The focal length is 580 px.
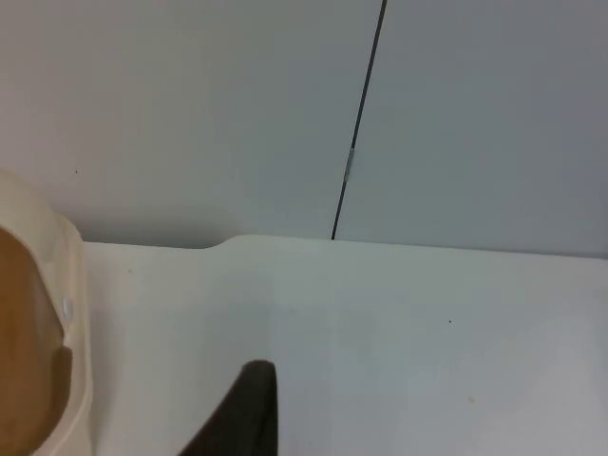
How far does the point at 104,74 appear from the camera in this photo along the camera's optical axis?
539mm

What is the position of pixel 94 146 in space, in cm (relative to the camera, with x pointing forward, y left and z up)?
(60.4, 21.6, 10.1)

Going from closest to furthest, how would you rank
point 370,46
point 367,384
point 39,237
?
point 39,237, point 370,46, point 367,384

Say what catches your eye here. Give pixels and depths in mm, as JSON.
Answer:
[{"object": "plain grey partition wall", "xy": [191, 105], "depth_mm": 566}]

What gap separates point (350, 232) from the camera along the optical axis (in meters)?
0.72

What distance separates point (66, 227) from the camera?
502 millimetres

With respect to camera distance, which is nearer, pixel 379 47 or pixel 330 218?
pixel 379 47

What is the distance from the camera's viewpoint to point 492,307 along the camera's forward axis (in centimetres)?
67.9

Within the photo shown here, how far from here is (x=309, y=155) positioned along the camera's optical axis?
0.62 meters

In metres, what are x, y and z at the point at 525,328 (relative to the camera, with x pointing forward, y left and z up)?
(0.663, -0.253, -0.095)

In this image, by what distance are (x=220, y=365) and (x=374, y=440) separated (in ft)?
0.55

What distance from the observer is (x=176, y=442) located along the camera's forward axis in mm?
524

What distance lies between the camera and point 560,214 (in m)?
0.70

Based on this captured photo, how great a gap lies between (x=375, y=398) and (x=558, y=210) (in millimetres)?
322

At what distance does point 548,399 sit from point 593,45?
1.140 ft

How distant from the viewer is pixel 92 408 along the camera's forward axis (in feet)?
1.76

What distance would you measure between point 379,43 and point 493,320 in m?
0.34

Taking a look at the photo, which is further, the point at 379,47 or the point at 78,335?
the point at 379,47
